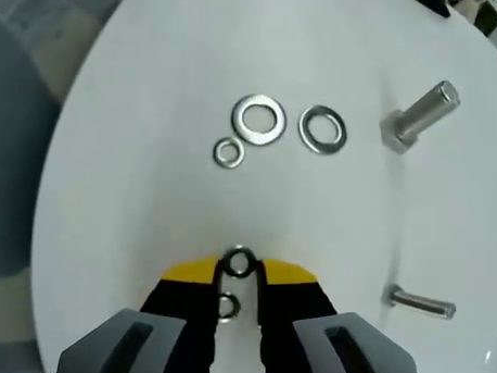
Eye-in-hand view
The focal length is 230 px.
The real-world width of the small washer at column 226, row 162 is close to 19 mm.
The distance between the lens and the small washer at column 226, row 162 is 139 mm.
